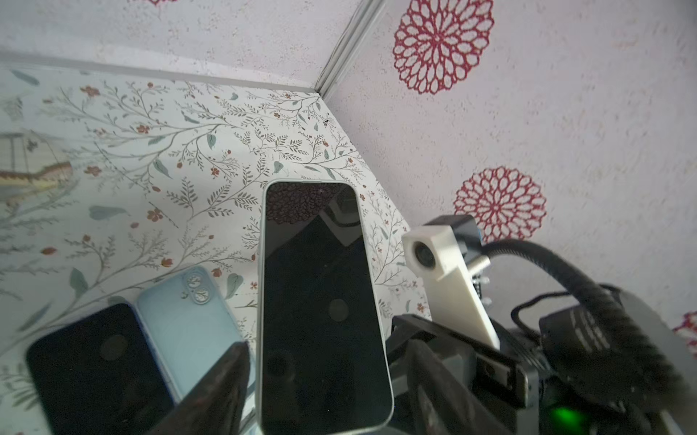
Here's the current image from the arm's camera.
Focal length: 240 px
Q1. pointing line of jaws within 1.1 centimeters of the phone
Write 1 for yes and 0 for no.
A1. 0

